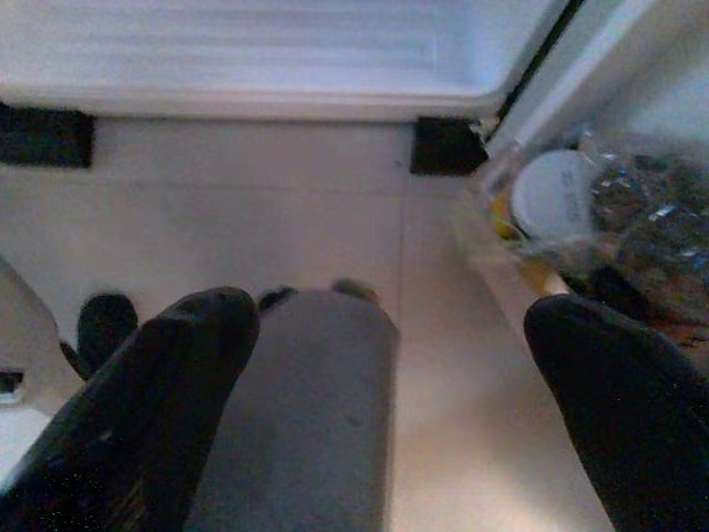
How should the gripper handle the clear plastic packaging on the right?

Grip it gently and lift it slowly so the thin plastic doesn't tear or spill what's inside.

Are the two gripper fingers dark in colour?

Yes, both are dark.

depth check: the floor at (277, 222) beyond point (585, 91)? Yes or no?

yes

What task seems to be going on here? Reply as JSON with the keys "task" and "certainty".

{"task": "possibly reaching for items stored in an open appliance door, such as a fridge's", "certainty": "low"}

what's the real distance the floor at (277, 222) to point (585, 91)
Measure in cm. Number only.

36.5

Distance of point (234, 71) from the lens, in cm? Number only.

48.6

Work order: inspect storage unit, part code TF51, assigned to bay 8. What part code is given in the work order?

The part code in the work order is TF51.

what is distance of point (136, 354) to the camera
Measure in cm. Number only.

6.6

